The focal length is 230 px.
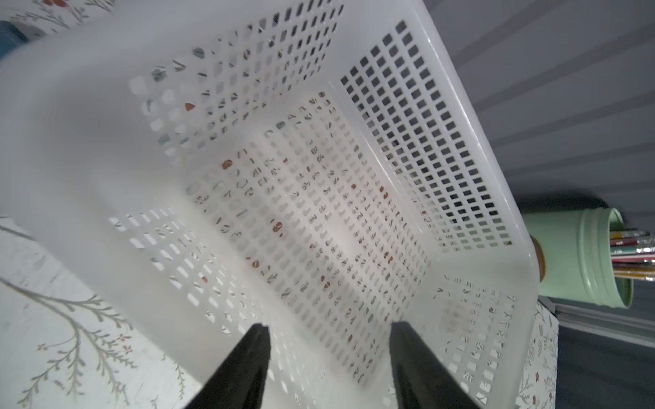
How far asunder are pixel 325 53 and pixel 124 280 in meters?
0.221

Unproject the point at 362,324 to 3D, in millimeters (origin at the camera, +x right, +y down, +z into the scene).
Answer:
(38, 122, 248)

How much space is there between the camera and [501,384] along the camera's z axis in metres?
0.201

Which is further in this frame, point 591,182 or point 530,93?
point 591,182

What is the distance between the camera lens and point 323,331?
22.5cm

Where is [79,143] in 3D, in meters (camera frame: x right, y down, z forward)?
(-0.096, -0.022, 0.089)

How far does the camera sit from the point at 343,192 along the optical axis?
0.250 meters

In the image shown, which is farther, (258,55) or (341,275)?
(341,275)

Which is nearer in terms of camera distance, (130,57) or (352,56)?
(130,57)

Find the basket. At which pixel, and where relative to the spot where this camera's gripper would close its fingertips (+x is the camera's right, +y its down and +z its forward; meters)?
(461, 106), offset (0.118, -0.130, 0.105)

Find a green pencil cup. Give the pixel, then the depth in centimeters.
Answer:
(581, 258), 24.2 centimeters

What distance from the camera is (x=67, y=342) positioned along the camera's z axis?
140 millimetres

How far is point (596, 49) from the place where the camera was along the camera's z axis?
17.4cm

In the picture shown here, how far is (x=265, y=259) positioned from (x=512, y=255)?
10.45 inches

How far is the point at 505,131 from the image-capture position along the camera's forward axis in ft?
0.840

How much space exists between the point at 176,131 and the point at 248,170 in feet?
0.232

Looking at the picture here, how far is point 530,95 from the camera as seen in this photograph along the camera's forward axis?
0.714 ft

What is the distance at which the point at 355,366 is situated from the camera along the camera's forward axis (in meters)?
0.239

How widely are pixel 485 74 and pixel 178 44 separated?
253mm
